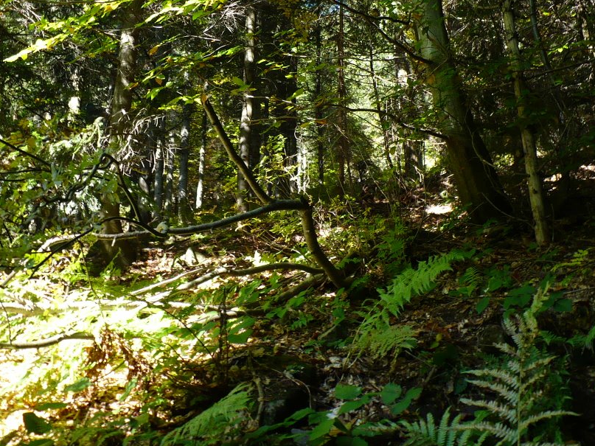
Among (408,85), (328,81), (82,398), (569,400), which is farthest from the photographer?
(328,81)

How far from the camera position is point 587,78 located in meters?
6.32

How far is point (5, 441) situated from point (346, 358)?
2.38 m

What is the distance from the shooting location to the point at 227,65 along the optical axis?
11.7 metres

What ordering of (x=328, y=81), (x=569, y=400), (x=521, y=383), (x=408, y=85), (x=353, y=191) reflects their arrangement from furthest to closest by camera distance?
(x=328, y=81) → (x=353, y=191) → (x=408, y=85) → (x=569, y=400) → (x=521, y=383)

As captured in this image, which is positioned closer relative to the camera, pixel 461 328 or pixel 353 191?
pixel 461 328

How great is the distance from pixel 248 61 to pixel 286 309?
767cm

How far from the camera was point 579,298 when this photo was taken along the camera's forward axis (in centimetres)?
379

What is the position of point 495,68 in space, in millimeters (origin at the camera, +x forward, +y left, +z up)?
(4876, -1995, 1553)

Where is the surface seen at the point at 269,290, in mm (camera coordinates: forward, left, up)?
(5181, 306, -743)

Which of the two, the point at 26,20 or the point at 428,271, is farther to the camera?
the point at 26,20

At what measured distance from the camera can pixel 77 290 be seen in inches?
187

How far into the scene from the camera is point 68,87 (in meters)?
12.0

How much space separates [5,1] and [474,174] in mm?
5725

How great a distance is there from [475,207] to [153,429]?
4843 millimetres

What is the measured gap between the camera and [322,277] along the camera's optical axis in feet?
18.4

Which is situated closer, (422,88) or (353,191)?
(422,88)

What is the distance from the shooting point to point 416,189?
899cm

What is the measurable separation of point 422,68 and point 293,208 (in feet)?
10.4

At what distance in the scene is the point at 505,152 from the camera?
667cm

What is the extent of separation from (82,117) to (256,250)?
5.36 meters

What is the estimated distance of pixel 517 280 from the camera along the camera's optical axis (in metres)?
4.70

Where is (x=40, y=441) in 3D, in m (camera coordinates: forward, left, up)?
(2.54, 1.40, -1.19)
